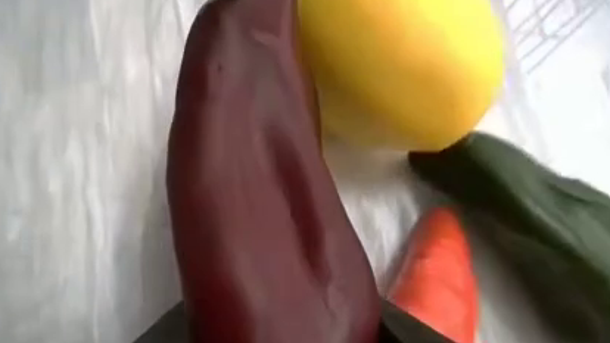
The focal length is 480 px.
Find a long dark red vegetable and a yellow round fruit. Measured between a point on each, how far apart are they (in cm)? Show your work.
Long dark red vegetable: at (279, 284), depth ≈ 8.5 cm
Yellow round fruit: at (400, 25), depth ≈ 12.8 cm
Difference across the image ≈ 7.5 cm
Depth difference = 12.8 − 8.5 = 4.3 cm
Straight-line distance = √(difference across the image² + depth difference²) = √(7.5² + 4.3²) = 8.6 cm
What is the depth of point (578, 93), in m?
0.21
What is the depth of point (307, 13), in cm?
12.7
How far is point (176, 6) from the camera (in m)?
0.17
